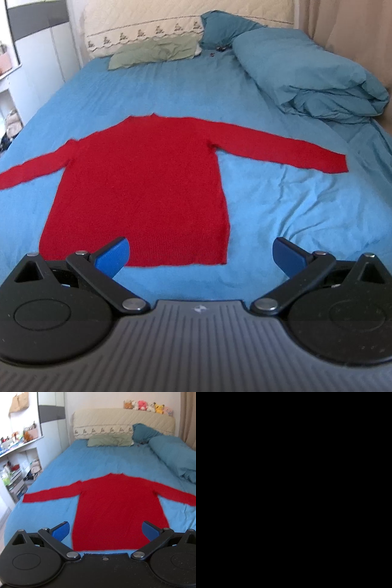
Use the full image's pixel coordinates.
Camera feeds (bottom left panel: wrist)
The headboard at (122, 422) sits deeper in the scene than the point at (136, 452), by 15.2 inches.
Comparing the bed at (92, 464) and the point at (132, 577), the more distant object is the bed at (92, 464).
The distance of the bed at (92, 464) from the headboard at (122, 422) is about 45.9 inches.
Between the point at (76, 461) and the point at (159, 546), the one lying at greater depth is the point at (76, 461).
